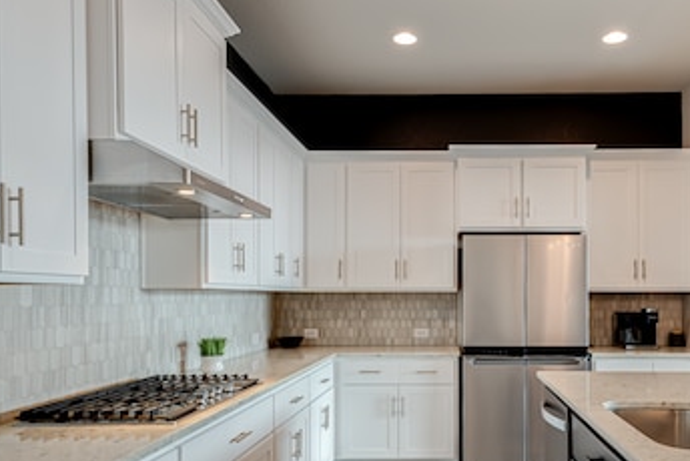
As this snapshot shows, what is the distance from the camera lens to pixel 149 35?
7.13 ft

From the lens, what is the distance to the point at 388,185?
451 centimetres

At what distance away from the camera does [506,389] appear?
3857 mm

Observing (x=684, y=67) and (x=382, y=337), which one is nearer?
(x=684, y=67)

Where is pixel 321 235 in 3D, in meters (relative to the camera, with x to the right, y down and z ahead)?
(-0.15, 0.06, 4.57)

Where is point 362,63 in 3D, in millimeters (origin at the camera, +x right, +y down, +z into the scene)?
(161, -1169, 4200)

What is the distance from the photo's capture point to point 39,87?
1763 mm

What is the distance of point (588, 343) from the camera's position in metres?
4.01

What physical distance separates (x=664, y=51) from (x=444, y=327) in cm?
263

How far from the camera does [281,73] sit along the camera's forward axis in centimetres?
450

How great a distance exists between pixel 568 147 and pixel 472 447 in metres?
2.35

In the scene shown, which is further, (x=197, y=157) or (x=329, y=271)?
(x=329, y=271)

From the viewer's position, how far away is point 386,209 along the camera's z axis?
4.49 m

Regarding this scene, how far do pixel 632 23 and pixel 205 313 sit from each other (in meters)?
3.10

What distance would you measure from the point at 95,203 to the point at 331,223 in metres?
2.19

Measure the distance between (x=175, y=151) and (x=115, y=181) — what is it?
23 centimetres

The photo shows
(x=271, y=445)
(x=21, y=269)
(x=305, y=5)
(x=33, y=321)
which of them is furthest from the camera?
(x=305, y=5)

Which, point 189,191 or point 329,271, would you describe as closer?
point 189,191

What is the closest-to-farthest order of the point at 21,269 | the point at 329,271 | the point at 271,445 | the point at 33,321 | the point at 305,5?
the point at 21,269 → the point at 33,321 → the point at 271,445 → the point at 305,5 → the point at 329,271

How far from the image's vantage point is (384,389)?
4.10 m

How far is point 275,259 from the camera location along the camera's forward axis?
12.9ft

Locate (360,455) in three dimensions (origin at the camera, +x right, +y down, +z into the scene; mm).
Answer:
(122, 1682, 4061)

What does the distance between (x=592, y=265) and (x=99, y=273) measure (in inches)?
133
